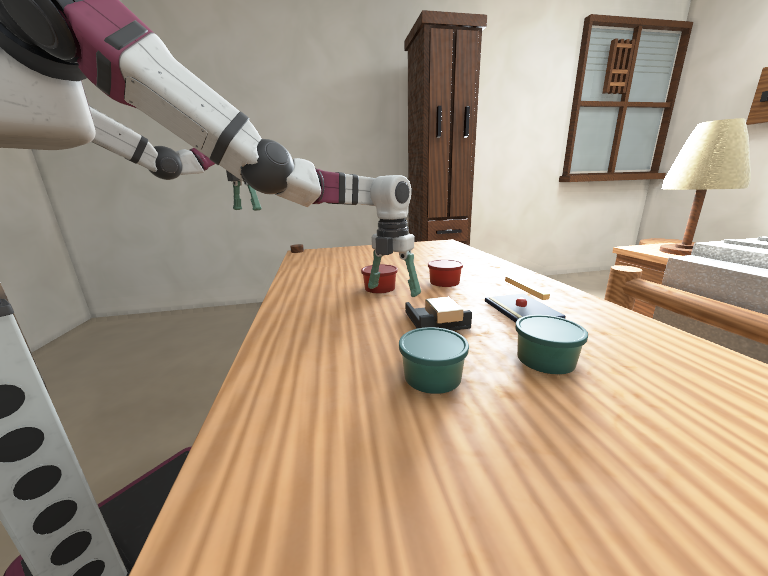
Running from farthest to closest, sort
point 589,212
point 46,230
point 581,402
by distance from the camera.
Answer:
1. point 589,212
2. point 46,230
3. point 581,402

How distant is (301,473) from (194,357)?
6.737 feet

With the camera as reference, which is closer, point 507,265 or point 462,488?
point 462,488

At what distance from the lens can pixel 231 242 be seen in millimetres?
2747

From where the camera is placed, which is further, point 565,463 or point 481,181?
point 481,181

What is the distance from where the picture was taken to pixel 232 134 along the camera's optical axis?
0.459 m

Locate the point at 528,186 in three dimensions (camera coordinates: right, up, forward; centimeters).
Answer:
(145.9, 102.5, 313.2)

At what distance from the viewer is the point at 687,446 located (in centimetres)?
34.7

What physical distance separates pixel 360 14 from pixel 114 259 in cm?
282.4

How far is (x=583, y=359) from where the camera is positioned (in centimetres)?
52.1

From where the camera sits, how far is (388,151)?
109.11 inches

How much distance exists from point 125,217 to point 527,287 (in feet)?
10.183

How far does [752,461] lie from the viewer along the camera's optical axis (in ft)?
1.073

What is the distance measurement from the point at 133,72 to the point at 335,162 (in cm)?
246.1

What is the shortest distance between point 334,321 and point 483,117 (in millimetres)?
2886

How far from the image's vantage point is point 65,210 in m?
2.438

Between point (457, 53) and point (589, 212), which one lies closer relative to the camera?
point (457, 53)

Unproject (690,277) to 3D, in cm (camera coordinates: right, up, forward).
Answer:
(115.2, 3.9, 116.6)

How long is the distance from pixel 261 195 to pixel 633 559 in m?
2.920

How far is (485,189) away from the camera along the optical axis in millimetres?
3054

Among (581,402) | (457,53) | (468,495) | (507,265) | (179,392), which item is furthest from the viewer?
(457,53)

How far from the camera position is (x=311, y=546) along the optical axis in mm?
263

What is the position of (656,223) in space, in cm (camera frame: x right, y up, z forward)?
(295.2, 69.9, 336.1)
